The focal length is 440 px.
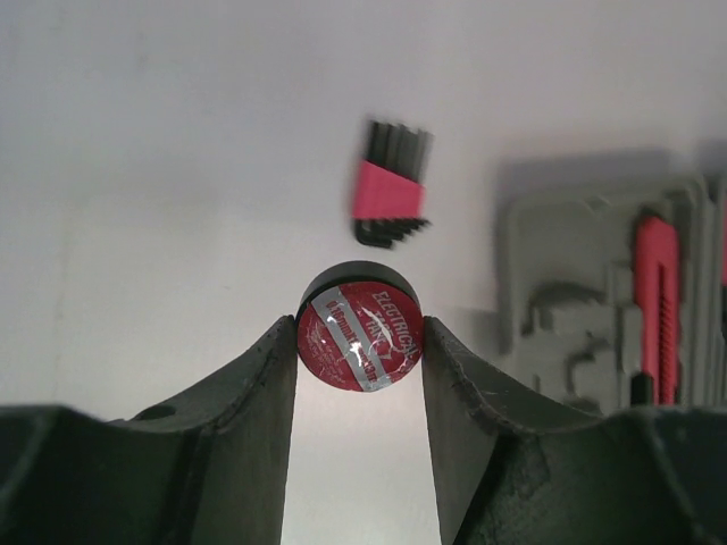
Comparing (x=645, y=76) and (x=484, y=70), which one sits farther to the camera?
(x=645, y=76)

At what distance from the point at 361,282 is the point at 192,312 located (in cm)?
12.1

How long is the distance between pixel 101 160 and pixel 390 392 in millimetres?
184

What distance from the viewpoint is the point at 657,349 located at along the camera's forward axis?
26.1 cm

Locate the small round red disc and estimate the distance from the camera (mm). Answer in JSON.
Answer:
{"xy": [361, 341], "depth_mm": 135}

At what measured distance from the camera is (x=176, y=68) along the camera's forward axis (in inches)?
7.75

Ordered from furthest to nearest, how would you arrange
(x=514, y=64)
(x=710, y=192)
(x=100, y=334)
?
(x=710, y=192) → (x=514, y=64) → (x=100, y=334)

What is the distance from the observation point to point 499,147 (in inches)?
9.32

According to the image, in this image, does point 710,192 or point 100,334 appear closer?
point 100,334

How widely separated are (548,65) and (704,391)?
219mm

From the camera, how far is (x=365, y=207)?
0.724ft

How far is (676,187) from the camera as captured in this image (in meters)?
0.241

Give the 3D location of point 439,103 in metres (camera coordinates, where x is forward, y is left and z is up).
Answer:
(0.225, -0.037, 0.087)

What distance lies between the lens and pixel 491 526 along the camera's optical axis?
0.244 feet

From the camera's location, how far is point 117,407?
0.715 feet

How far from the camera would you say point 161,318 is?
0.705 ft

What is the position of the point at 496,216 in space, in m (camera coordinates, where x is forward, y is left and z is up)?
(0.243, -0.072, 0.031)

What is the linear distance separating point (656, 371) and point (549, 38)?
0.202m
